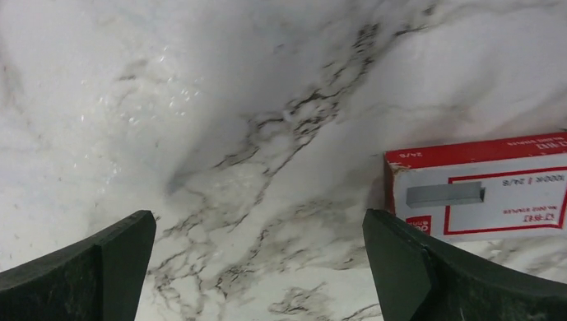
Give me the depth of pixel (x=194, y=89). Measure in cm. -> 13.6cm
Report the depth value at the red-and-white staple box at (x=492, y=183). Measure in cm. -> 13.0cm
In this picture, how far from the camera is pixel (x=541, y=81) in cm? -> 12.7cm
